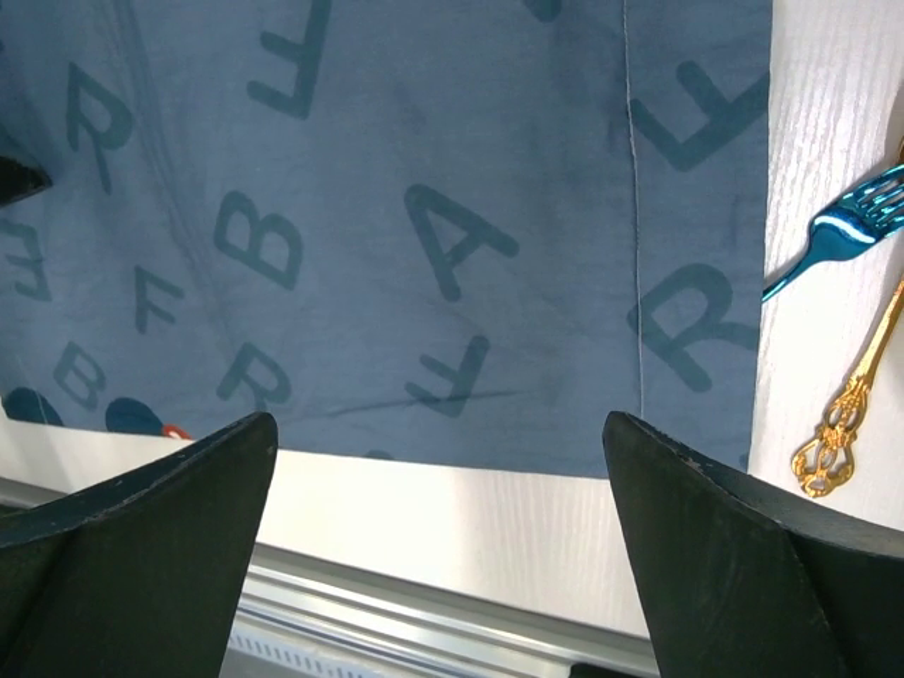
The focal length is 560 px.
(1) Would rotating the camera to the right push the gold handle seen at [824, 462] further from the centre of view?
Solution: no
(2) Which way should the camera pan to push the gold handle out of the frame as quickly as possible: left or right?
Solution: left
